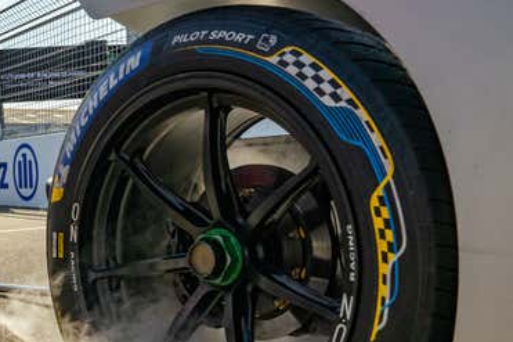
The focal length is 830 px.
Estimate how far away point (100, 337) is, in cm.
114.5
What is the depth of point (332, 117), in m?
0.876
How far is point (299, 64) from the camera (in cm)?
90.2
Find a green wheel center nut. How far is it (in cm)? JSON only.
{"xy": [217, 256], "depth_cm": 101.9}
